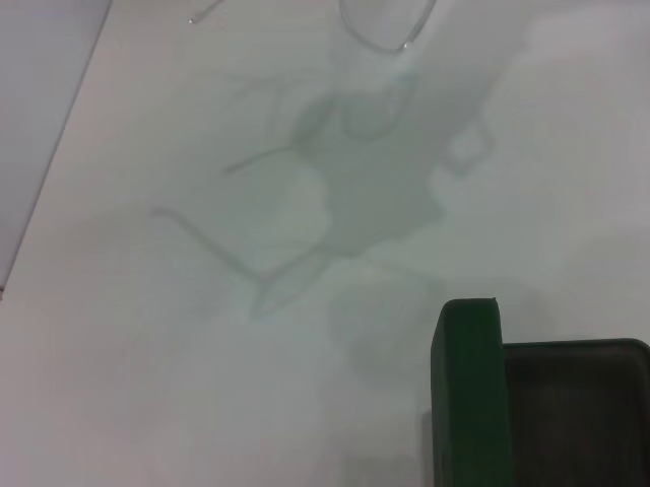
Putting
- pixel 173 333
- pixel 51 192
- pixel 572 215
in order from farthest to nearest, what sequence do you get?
1. pixel 51 192
2. pixel 173 333
3. pixel 572 215

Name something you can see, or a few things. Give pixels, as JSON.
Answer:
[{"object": "green glasses case", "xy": [467, 386]}, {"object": "clear glasses", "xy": [385, 28]}]

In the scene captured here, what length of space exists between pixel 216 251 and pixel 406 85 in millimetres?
164

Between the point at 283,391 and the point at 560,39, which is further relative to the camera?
the point at 560,39

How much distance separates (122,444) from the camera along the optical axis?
337mm

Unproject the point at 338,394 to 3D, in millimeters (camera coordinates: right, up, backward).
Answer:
(10, -73, -304)

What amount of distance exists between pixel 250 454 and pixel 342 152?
192 mm

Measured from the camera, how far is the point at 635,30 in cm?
35.8

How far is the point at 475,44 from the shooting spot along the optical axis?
0.404m

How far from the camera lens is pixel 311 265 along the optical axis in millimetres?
354

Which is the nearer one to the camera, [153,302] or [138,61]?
[153,302]

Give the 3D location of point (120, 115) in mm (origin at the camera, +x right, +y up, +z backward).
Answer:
(-165, 110, -521)

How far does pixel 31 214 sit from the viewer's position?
490 mm

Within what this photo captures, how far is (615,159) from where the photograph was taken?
1.038 ft

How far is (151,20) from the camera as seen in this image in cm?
59.0

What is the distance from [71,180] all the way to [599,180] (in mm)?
384

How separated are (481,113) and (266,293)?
0.545 ft

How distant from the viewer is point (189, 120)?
480 mm
